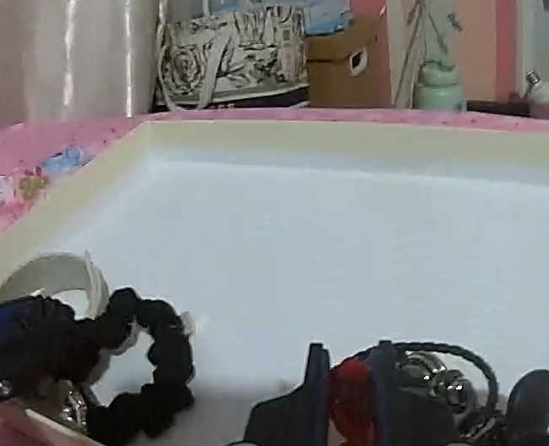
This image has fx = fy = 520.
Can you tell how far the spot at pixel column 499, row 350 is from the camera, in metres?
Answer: The camera is separated from the spot at pixel column 499, row 350 by 0.190 m.
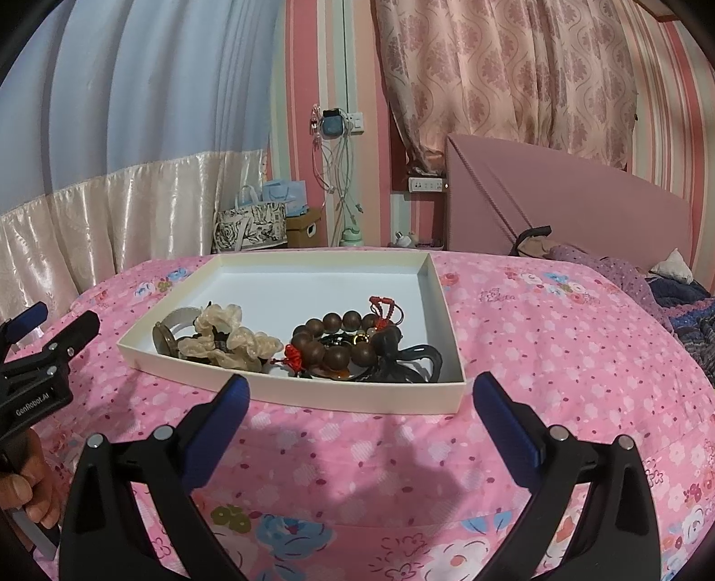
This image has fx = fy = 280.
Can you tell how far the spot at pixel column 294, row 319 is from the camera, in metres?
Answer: The camera is separated from the spot at pixel column 294, row 319 by 0.299 m.
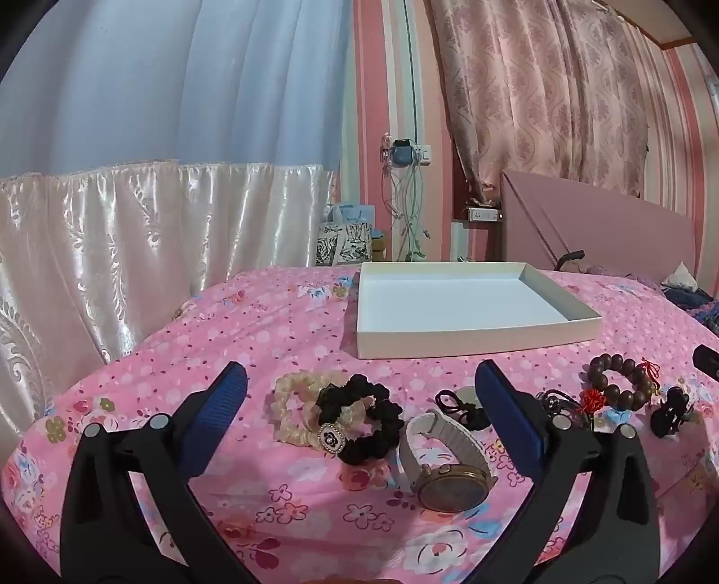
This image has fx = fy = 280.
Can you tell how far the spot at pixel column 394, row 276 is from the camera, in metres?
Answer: The camera is separated from the spot at pixel column 394, row 276 by 0.479 m.
